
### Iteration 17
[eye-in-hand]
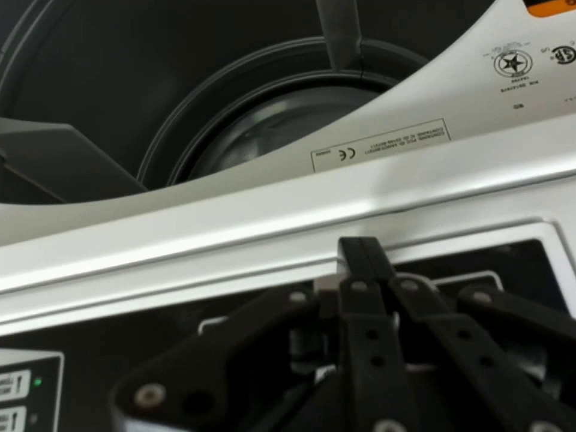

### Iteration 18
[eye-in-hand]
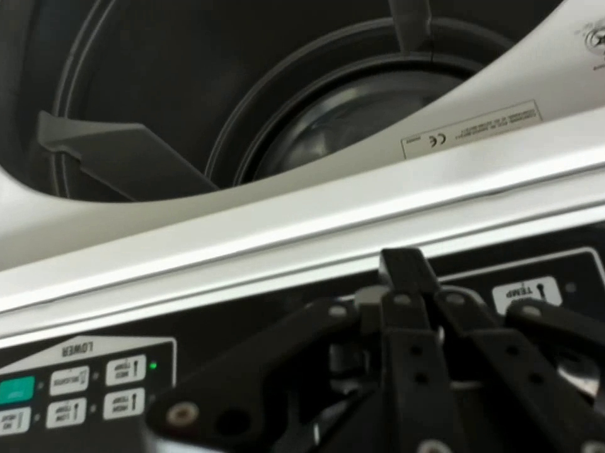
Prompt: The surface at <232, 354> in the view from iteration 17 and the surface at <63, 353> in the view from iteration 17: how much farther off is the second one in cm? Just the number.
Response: 10


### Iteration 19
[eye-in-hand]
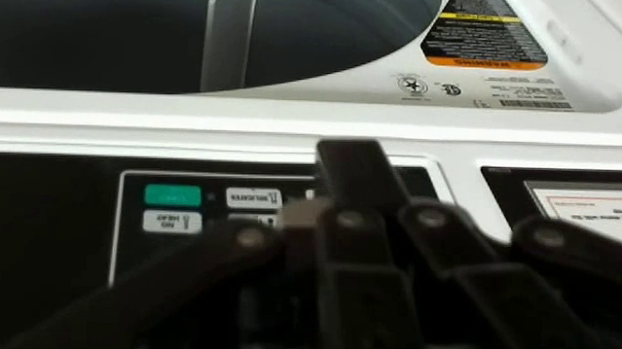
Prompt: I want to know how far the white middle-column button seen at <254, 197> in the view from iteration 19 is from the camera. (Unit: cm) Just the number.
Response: 31

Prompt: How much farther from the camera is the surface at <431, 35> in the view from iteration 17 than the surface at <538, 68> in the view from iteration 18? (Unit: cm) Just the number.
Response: 58

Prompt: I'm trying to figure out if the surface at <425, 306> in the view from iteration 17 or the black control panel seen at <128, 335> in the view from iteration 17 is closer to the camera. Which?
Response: surface at <425, 306> in the view from iteration 17

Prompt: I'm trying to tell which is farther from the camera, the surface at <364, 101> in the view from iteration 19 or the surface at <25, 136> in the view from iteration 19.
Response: surface at <364, 101> in the view from iteration 19

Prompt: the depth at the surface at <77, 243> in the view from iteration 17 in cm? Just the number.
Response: 22

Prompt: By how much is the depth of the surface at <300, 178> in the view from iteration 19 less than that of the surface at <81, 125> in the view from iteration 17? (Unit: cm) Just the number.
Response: 40

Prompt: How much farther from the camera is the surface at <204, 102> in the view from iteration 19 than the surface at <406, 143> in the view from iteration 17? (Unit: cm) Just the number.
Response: 13

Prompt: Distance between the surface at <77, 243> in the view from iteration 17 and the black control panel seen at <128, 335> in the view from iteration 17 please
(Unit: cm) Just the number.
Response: 6

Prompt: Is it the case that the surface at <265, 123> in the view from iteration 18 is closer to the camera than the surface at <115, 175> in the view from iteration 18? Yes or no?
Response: No

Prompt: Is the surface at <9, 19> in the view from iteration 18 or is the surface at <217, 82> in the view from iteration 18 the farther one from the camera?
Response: surface at <217, 82> in the view from iteration 18

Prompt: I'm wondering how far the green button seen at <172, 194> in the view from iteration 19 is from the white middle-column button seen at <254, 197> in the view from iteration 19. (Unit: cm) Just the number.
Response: 3

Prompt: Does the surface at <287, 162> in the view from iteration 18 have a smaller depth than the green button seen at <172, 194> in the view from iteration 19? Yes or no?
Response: No

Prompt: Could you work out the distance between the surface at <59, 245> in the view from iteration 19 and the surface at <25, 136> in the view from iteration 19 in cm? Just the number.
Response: 7

